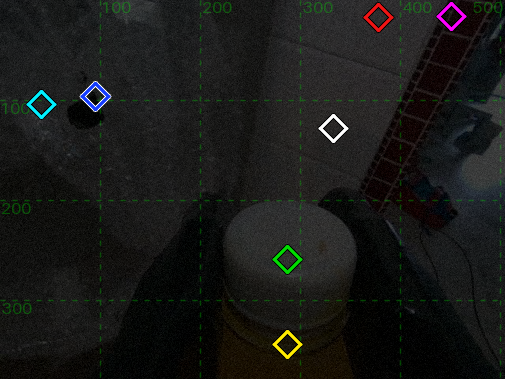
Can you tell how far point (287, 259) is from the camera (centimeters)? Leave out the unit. 6.2
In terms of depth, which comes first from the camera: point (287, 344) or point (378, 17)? point (287, 344)
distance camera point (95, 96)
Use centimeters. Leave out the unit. 20.2
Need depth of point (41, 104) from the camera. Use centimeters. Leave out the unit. 19.6
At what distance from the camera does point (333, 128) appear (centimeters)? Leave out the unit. 70.9
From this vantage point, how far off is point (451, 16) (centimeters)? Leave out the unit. 53.0
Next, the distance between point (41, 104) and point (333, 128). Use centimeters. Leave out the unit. 60.6
